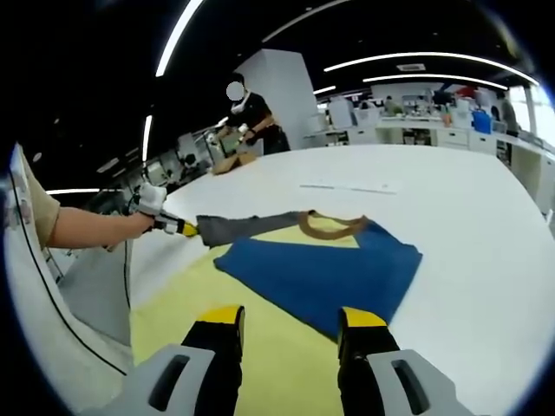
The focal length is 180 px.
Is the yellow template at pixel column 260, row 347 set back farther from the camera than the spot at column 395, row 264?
nope
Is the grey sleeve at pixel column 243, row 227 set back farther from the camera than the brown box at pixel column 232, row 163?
nope
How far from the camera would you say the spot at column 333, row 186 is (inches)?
I'd say 18.9 in.
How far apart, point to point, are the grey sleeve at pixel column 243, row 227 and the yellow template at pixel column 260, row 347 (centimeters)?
27.3 cm or so.
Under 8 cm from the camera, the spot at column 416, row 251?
nope
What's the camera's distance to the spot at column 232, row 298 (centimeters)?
23.3 cm.
